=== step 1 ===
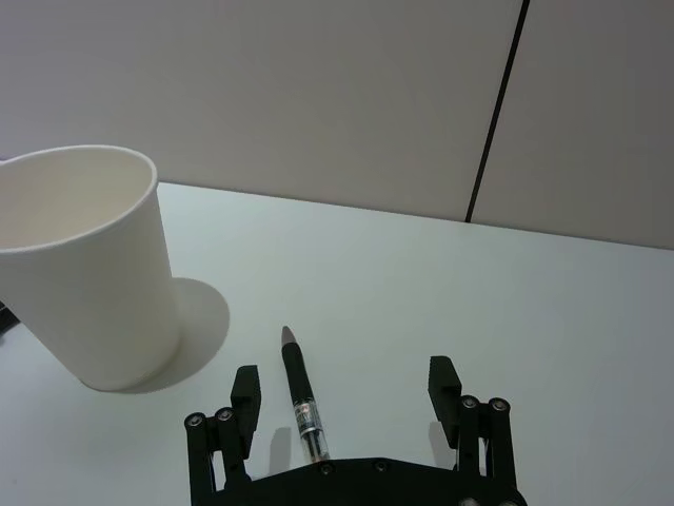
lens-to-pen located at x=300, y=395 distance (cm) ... 22.7
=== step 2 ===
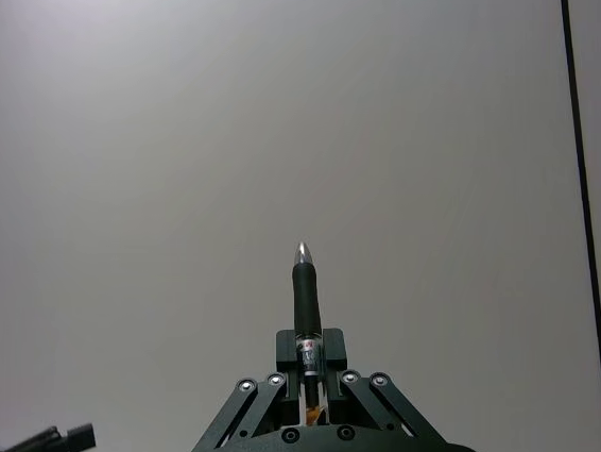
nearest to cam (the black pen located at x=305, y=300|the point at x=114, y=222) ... black pen located at x=305, y=300
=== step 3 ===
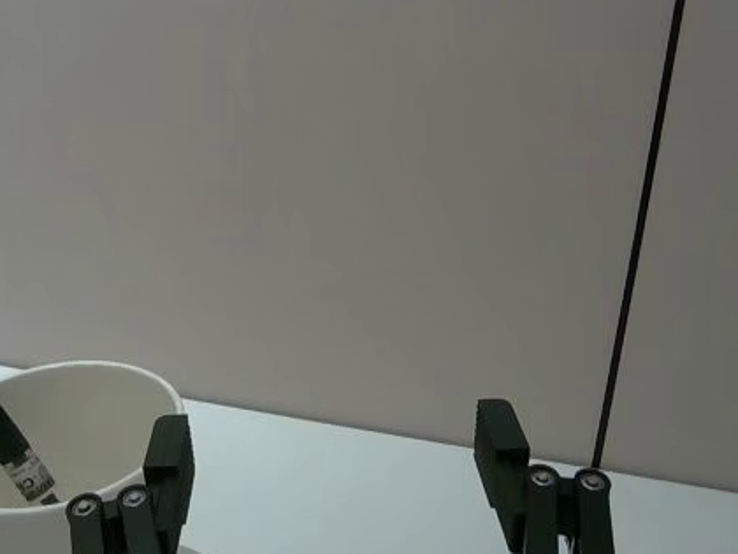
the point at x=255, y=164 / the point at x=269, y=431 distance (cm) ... 16.4
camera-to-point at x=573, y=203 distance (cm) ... 34.6
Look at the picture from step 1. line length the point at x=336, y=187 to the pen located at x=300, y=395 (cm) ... 19.7
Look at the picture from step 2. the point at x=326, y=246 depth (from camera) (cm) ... 38.7
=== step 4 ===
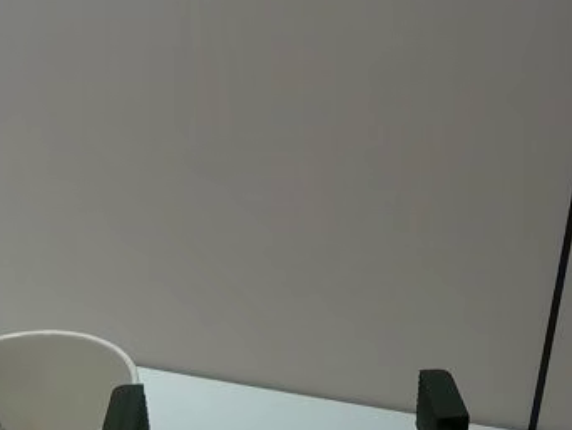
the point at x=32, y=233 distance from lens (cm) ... 44.1
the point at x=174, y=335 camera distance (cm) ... 44.2
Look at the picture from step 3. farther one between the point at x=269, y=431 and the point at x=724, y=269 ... point at x=269, y=431
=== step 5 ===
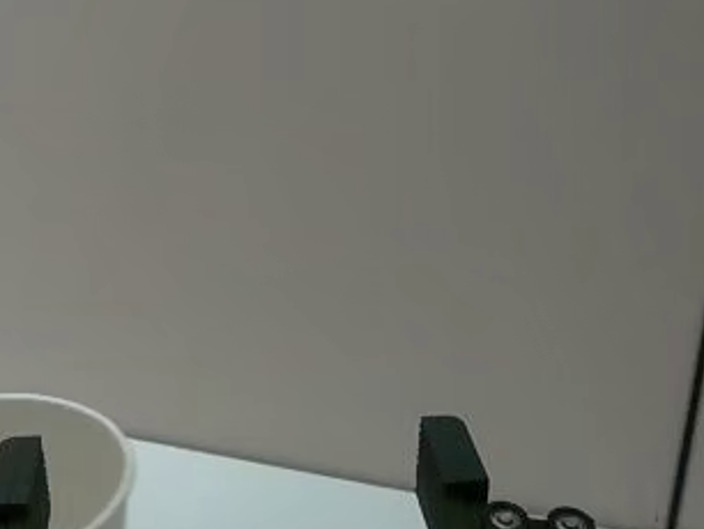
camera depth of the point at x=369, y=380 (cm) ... 42.2
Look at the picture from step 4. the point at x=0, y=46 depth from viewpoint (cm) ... 39.2
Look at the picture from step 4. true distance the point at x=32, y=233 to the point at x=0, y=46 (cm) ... 12.5
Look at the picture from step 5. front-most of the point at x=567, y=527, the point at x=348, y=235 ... point at x=567, y=527
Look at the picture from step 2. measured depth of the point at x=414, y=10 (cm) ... 33.1
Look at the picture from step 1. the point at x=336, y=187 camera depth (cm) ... 36.8
